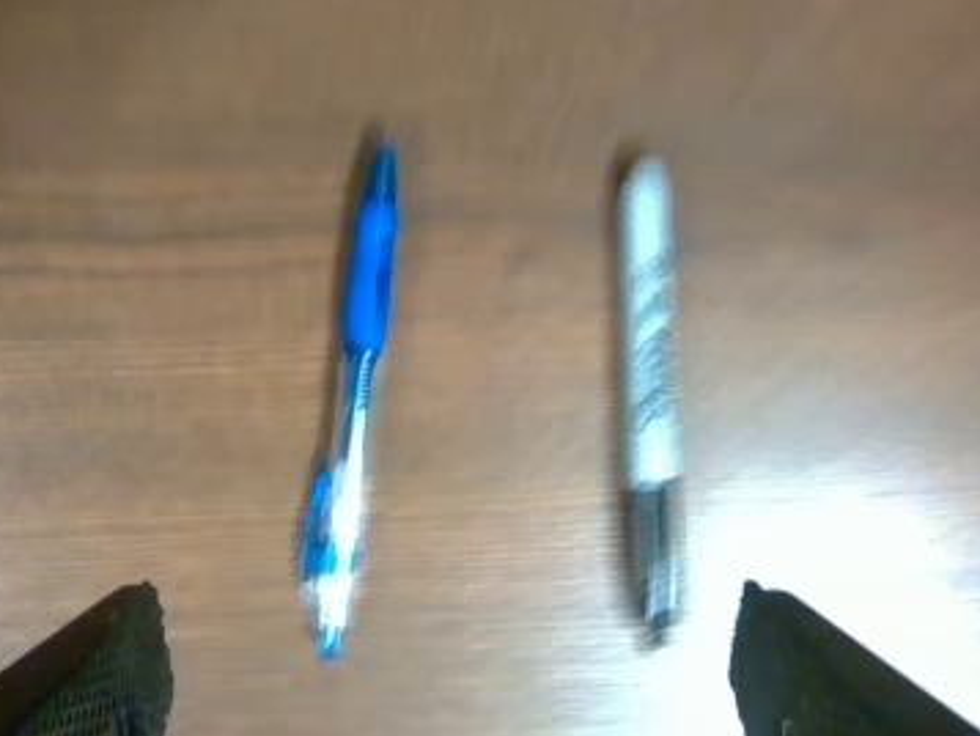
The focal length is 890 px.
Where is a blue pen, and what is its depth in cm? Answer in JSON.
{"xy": [333, 553], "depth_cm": 25.1}
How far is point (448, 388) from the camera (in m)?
0.251
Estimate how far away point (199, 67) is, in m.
0.237
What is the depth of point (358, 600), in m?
0.258
